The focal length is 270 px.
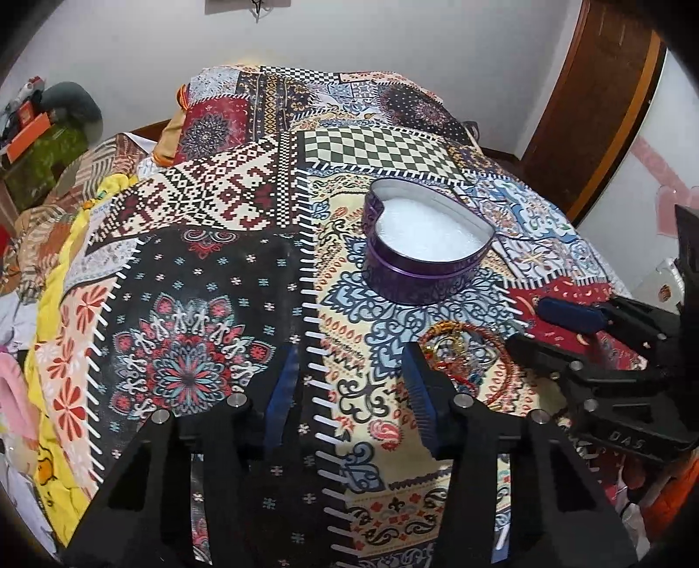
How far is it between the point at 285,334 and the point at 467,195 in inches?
9.93

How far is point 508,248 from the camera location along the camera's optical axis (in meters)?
0.232

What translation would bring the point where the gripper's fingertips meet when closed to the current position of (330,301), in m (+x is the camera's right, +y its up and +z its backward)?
(-0.012, 0.023, -0.031)

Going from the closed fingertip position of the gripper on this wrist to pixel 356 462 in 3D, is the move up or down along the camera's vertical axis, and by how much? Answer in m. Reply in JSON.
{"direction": "down", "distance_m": 0.050}

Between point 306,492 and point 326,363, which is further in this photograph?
point 326,363

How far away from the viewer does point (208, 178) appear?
0.736ft

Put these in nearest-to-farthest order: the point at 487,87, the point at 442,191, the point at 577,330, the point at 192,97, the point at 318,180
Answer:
the point at 577,330, the point at 318,180, the point at 442,191, the point at 192,97, the point at 487,87

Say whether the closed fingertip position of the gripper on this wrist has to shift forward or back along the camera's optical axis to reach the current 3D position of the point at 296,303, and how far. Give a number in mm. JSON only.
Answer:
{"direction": "forward", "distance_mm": 39}

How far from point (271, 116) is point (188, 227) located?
454 millimetres

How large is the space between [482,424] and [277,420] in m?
0.064

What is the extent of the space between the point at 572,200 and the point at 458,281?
192.1 centimetres

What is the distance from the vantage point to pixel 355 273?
0.569 ft

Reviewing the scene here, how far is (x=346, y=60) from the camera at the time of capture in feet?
3.478

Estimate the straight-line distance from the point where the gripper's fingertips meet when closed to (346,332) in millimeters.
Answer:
19

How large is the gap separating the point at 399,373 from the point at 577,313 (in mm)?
130

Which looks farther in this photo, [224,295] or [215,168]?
[215,168]

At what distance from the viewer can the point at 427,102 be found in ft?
2.057

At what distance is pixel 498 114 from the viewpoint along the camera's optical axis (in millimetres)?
1461

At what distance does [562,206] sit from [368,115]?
1.673 metres

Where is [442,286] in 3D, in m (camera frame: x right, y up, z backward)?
(0.055, -0.003, -0.155)

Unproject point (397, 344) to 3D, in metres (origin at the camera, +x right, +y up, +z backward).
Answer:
(0.026, -0.035, -0.145)

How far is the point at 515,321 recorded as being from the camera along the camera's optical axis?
158 millimetres

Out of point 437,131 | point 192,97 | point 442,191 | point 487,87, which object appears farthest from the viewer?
point 487,87

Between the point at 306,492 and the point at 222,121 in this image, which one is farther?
the point at 222,121

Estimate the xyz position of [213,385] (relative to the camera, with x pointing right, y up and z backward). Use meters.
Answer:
(-0.075, -0.057, -0.126)

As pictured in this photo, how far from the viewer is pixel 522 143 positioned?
1.667 m

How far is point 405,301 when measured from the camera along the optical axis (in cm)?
15.9
